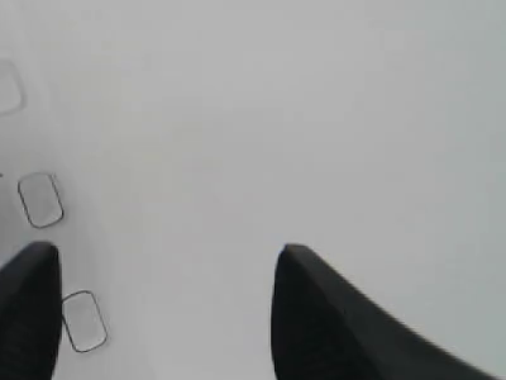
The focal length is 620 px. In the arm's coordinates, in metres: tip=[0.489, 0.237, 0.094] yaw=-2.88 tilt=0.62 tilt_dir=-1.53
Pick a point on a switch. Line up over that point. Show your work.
Switch: at (37, 188)
Spot straight below the gripper: (118, 314)
Offset right in the picture ≈ -0.028 m
Offset up in the picture ≈ 0.041 m
Picture right, in the arm's axes = (cos(yaw), sin(yaw)) = (cos(-2.88), sin(-2.88)) = (-0.966, -0.259)
Picture up, in the arm's axes = (-sin(yaw), cos(yaw)) = (0.259, -0.966)
Move = offset right * picture right + offset up * picture up = -0.028 * (-0.966, -0.259) + 0.041 * (0.259, -0.966) = (0.038, -0.032) m
New position = tip + move = (0.489, 0.237) + (0.038, -0.032) = (0.527, 0.205) m
Distance to move = sqrt(0.038^2 + (-0.032)^2) = 0.050 m
Already lined up (within 0.02 m)? 0.050 >= 0.02, so no
